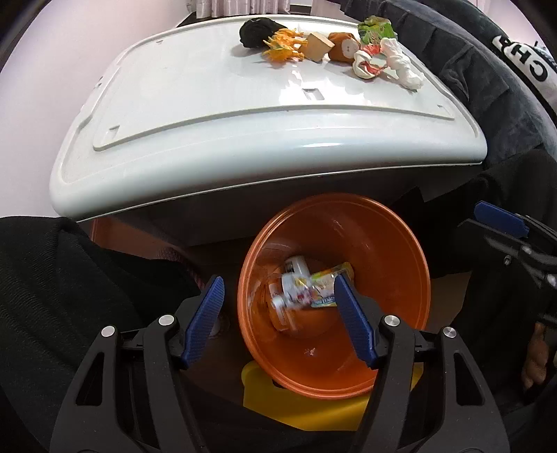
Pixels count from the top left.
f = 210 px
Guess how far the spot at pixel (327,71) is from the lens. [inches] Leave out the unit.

8.8

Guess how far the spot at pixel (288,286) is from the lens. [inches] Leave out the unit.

14.6

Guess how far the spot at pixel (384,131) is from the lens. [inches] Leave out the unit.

7.2

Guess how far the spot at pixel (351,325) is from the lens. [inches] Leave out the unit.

3.4

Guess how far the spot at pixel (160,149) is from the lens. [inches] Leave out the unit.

6.3

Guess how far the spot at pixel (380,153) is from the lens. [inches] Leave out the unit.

6.9

